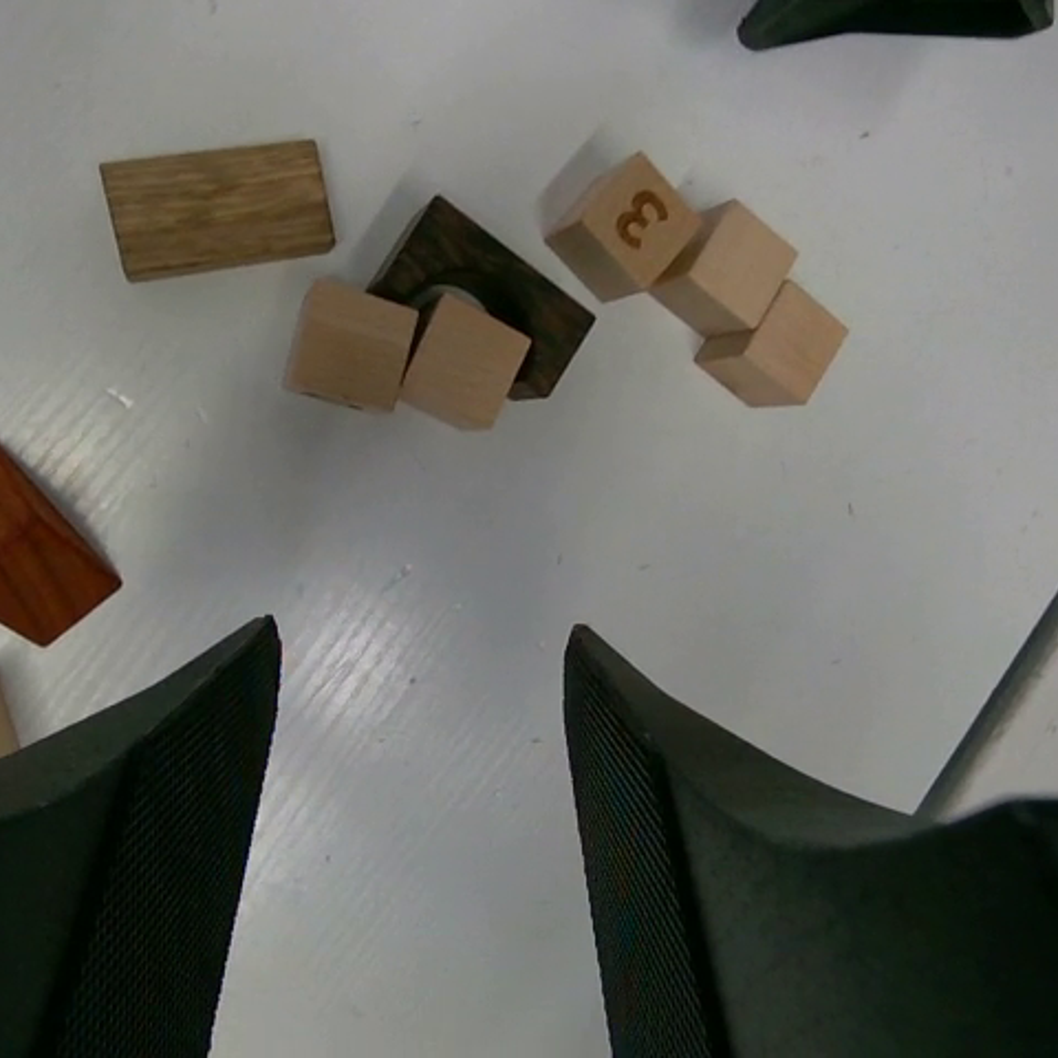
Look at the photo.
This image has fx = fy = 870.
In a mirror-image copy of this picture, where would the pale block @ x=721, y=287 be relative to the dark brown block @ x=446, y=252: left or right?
left

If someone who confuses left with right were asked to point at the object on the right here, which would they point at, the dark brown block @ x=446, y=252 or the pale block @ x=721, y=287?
the dark brown block

